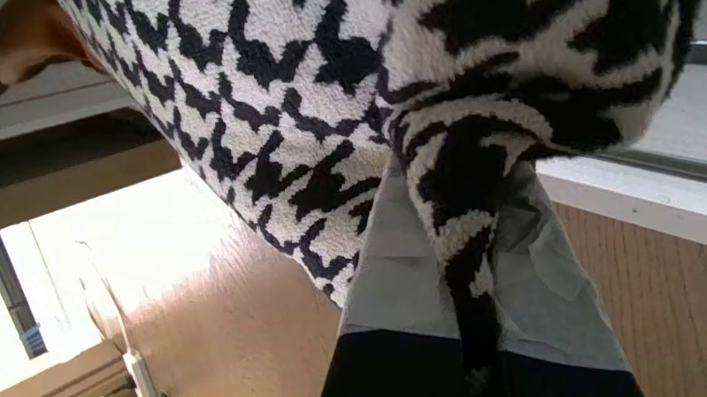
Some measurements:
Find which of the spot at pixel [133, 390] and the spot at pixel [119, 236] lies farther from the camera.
The spot at pixel [133, 390] is further.
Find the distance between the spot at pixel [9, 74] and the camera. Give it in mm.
Somewhere near 350 millimeters.
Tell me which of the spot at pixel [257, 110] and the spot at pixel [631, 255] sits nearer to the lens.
The spot at pixel [257, 110] is in front.
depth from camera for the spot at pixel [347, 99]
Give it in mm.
Looks like 121 millimeters.
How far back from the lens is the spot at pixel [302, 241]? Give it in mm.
I'd say 167 millimeters.
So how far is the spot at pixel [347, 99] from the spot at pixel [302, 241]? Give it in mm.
The distance is about 59 millimeters.
